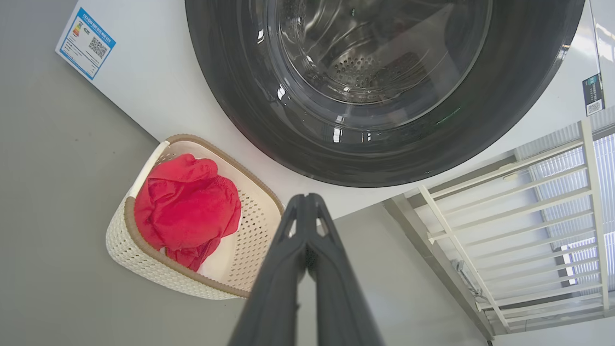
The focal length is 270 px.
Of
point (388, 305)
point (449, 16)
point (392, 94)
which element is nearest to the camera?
point (449, 16)

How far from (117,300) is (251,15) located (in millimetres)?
482

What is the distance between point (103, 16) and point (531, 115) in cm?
69.4

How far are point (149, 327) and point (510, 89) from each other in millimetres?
658

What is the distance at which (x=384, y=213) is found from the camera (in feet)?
5.401

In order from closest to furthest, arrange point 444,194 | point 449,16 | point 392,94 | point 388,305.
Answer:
1. point 449,16
2. point 392,94
3. point 388,305
4. point 444,194

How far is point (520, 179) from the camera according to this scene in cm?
157.1

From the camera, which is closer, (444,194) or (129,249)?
(129,249)

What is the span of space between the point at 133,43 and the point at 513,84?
1.906ft

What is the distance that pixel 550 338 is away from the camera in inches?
89.36

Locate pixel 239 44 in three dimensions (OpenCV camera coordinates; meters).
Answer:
(-0.096, -0.186, 0.382)

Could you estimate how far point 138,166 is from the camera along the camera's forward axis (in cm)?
53.0

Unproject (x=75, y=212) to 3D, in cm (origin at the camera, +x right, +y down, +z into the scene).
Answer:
(-37.3, 6.3, 41.4)

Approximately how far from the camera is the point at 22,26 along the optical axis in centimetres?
45.5

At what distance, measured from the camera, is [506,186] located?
1636 millimetres

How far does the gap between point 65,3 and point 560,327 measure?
376.8cm

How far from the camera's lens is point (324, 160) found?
46.9cm

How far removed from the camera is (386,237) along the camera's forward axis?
4.934ft

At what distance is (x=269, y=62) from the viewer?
419 millimetres

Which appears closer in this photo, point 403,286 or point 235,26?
point 235,26

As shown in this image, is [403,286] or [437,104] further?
[403,286]

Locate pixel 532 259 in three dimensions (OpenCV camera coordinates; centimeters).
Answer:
(168.0, 64.7, 189.3)

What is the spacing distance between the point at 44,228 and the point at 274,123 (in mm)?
381
